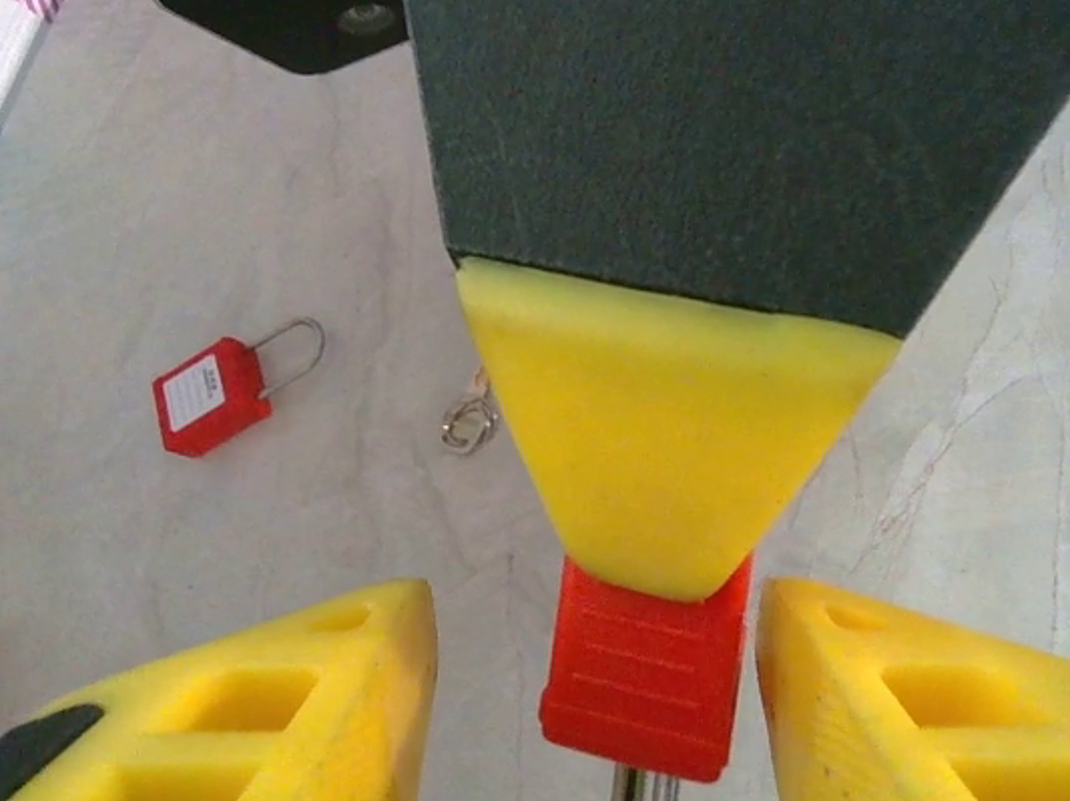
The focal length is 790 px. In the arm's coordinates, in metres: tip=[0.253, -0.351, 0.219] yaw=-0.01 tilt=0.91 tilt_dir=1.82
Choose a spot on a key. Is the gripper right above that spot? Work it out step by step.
Key: at (468, 424)
Where the gripper would land: (595, 624)
Error right in the picture ≈ -0.118 m
Error up in the picture ≈ 0.091 m
Picture right, in the arm's axes = (cos(yaw), sin(yaw)) = (cos(-0.01), sin(-0.01)) = (1.000, -0.010)
Picture up, in the arm's axes = (-sin(yaw), cos(yaw)) = (0.010, 1.000)
Move = error right × picture right + error up × picture up = -0.118 × (1.000, -0.010) + 0.091 × (0.010, 1.000) = (-0.117, 0.092) m
Goal = tip + move = (0.253, -0.351) + (-0.117, 0.092) = (0.136, -0.259) m
Length of the move = √((-0.117)² + 0.092²) = 0.149 m
Lined up (within 0.02 m)? 0.149 ≥ 0.02, so no
